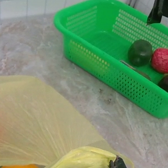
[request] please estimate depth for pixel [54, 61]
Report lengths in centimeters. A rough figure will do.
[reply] ~54 centimeters
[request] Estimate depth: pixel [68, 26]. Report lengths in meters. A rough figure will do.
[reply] ~0.55 meters
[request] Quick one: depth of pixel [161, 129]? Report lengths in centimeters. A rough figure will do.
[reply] ~45 centimeters
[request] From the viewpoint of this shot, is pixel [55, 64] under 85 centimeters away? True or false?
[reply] true
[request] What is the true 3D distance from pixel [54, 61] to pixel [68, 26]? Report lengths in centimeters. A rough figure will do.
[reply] ~9 centimeters
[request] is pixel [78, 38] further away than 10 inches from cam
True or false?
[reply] true
